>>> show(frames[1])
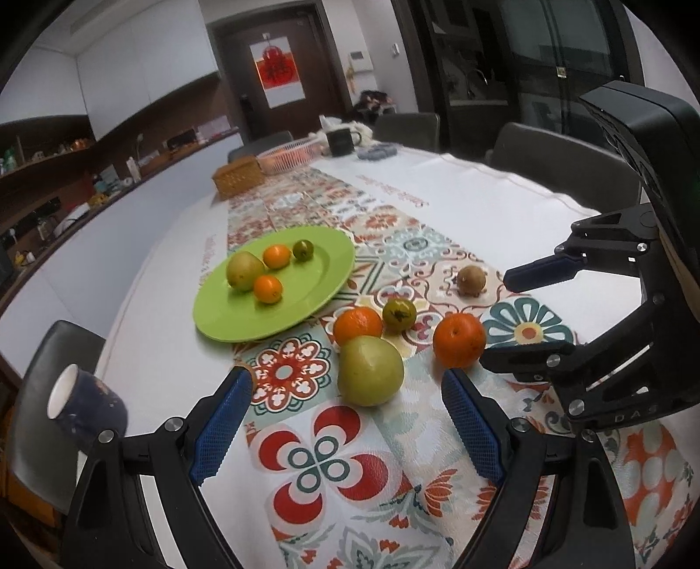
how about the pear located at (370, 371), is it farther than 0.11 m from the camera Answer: Yes.
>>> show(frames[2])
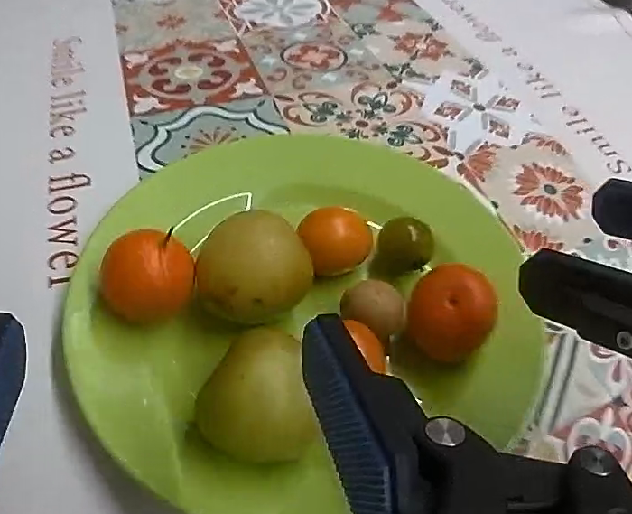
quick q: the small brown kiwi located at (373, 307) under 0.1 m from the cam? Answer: No.
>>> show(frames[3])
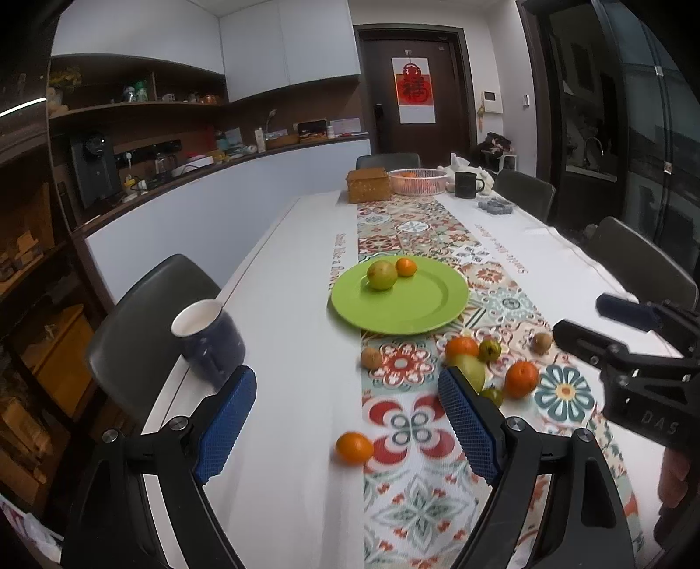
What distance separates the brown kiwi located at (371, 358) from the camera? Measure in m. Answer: It's 0.309 m away.
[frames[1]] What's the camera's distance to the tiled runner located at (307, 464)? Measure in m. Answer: That's 0.163 m.
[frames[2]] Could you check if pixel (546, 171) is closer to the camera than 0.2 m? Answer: No.
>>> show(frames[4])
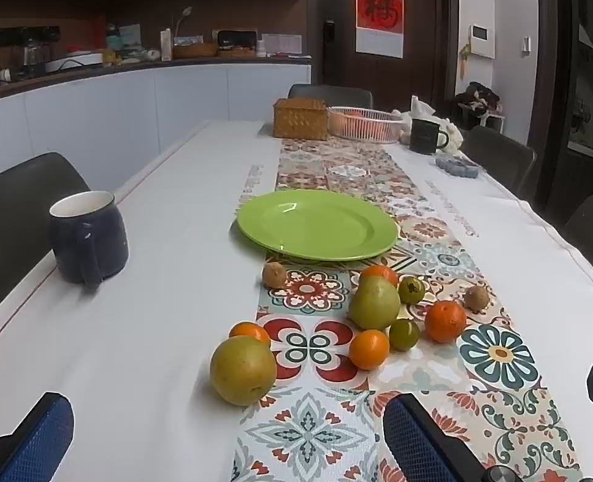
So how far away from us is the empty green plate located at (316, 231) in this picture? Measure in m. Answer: Close to 0.524 m.
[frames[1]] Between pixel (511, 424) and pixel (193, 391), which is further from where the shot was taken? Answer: Pixel (193, 391) is the farther one.
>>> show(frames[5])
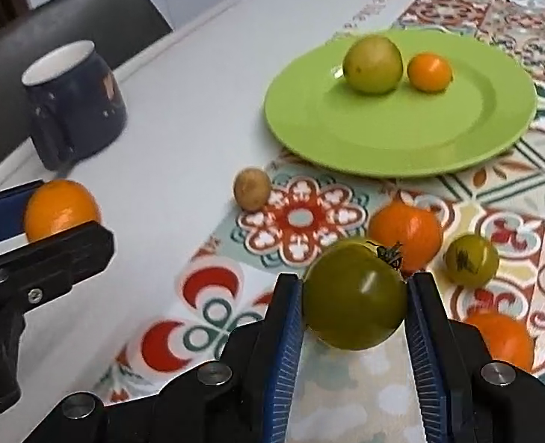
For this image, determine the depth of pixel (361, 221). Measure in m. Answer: Looks like 0.284 m.
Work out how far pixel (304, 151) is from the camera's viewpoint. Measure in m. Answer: 0.311 m from the camera.
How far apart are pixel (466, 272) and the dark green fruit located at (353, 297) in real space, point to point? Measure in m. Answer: Roughly 0.131 m.
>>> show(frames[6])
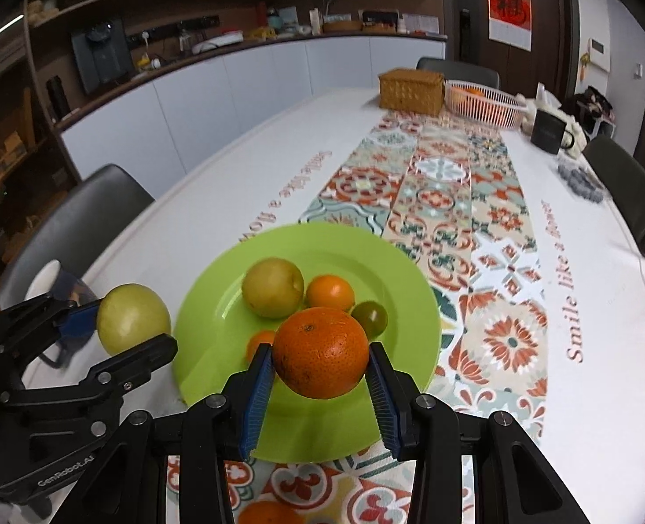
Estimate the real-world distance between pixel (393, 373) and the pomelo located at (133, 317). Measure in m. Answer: roughly 0.128 m
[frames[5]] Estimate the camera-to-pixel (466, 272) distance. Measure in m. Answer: Close to 0.218 m.
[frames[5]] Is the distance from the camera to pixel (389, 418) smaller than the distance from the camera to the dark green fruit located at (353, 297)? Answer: No.
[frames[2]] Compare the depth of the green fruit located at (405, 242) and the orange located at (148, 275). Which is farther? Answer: The green fruit is the farther one.
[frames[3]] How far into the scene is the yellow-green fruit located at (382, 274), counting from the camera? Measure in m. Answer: Approximately 0.416 m.
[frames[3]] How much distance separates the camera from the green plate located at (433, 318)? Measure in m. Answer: Looks like 0.360 m.
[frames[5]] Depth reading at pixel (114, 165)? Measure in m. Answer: Roughly 0.389 m.
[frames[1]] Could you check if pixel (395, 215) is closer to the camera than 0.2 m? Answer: No.
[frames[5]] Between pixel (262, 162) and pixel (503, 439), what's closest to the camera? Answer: Looks like pixel (503, 439).
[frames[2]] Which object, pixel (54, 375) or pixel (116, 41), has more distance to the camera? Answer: Pixel (116, 41) sits farther back.
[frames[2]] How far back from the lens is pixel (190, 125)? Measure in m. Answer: Roughly 0.350 m from the viewpoint.
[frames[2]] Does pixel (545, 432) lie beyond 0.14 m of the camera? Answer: Yes.
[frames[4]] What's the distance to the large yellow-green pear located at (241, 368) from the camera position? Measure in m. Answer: The depth is 0.241 m.
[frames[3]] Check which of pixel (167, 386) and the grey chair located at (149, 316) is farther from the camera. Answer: The grey chair located at (149, 316), by depth.
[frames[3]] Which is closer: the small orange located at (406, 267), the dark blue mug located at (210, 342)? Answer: The dark blue mug, it seems.
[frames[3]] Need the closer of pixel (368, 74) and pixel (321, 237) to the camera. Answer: It's pixel (321, 237).
